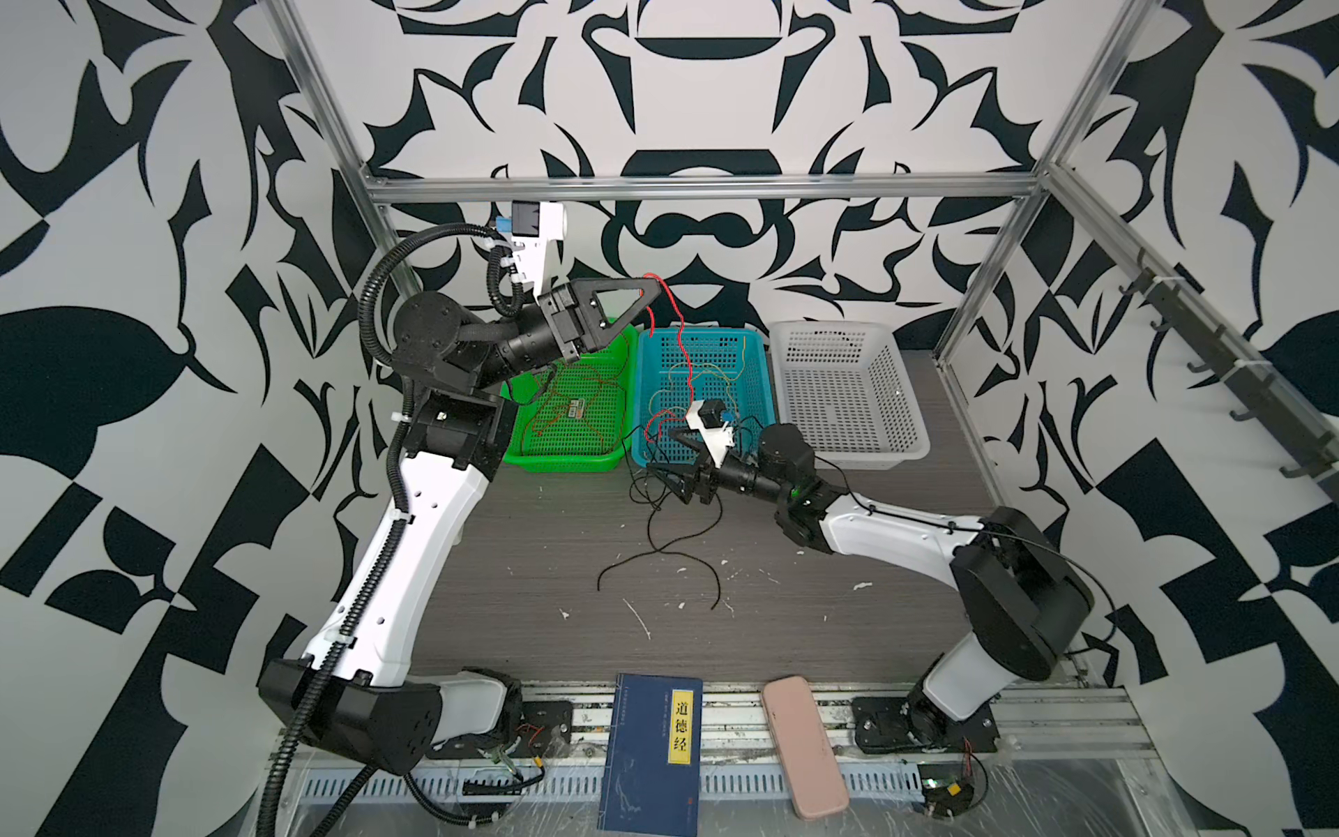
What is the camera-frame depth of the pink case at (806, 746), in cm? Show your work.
Edge pixels: (780, 753), (831, 738)
Real span ≈ 7.3 cm
Apparent span = √((831 − 780)² + (753 − 738)²) = 53 px
Focal length ≈ 530 px
Distance = focal length × real span ÷ apparent span = 530 × 7.3 ÷ 53 = 73.0 cm
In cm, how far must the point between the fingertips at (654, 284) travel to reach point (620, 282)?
3.3
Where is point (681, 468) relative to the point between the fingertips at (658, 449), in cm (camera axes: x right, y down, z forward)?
3.2, 2.0, -6.9
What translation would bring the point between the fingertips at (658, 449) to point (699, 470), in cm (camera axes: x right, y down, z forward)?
5.8, 2.3, -6.9
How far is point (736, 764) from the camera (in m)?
0.727
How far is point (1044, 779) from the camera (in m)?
0.715
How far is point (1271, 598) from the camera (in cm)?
59.4
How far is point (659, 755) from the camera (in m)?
0.722
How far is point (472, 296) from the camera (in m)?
1.157
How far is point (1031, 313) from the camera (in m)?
0.996
